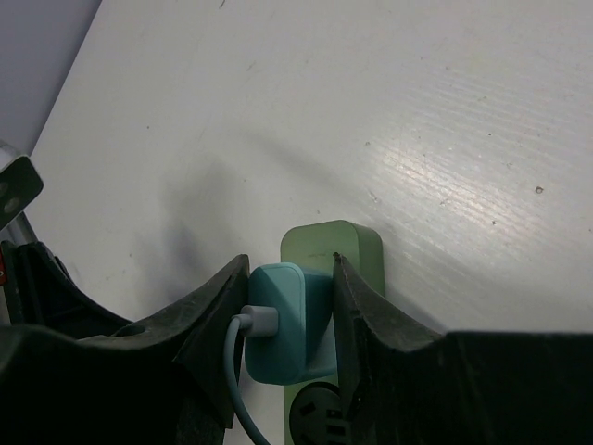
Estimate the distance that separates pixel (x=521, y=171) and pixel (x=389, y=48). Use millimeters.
91 millimeters

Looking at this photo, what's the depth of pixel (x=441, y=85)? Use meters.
0.172 meters

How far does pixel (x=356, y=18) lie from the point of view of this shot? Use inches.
7.9 inches

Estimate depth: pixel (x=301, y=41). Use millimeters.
220 millimeters

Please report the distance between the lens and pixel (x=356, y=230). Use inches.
6.2 inches

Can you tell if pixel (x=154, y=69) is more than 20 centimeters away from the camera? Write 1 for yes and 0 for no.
1

